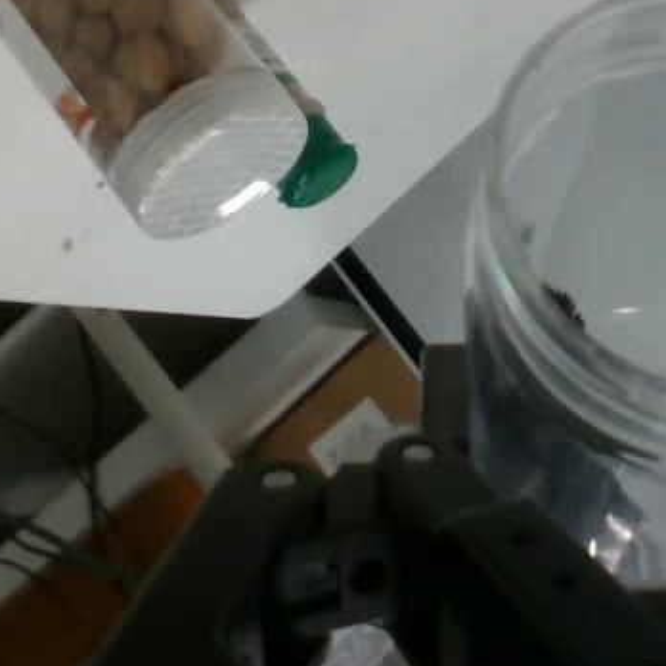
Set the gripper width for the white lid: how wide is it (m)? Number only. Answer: 0.061
